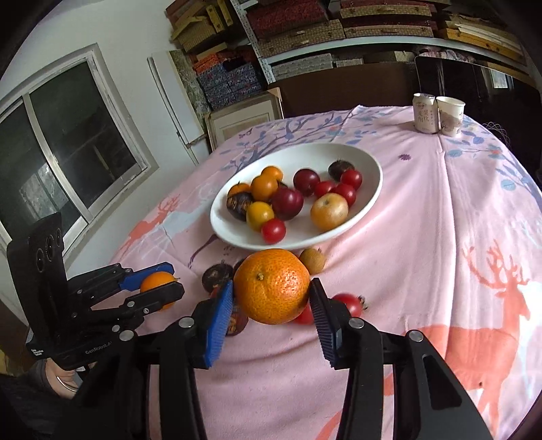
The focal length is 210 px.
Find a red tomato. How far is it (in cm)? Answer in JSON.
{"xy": [352, 177], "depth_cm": 25.5}
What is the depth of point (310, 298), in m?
0.12
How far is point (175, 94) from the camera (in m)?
1.20
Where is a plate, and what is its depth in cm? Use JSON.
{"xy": [317, 156], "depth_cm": 35.9}
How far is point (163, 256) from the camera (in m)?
0.33
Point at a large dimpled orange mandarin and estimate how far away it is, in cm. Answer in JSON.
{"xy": [271, 281], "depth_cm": 11.3}
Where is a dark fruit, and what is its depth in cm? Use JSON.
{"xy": [335, 170], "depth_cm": 28.5}
